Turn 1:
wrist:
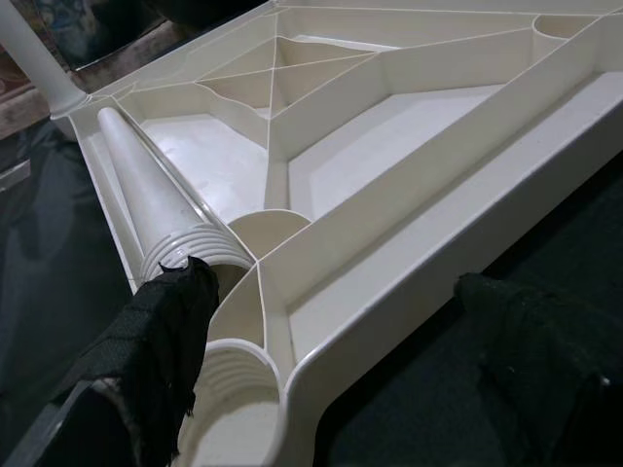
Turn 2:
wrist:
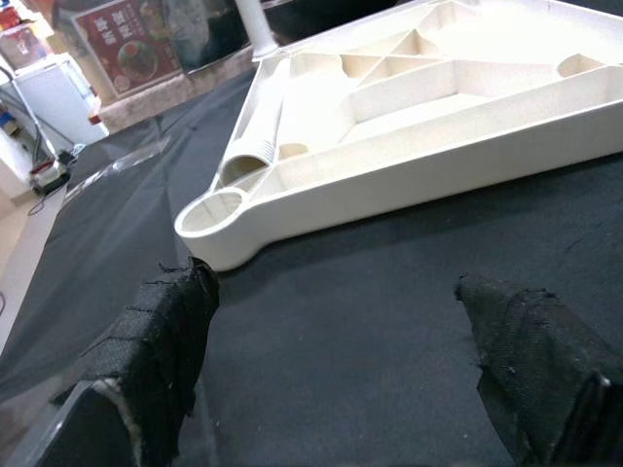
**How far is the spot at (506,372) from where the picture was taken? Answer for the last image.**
8.1 cm

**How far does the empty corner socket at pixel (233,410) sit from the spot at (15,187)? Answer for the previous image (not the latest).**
46.7 cm

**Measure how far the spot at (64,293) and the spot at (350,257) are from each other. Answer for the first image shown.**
22.7 cm

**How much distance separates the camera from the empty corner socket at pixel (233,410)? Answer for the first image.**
13.8 cm

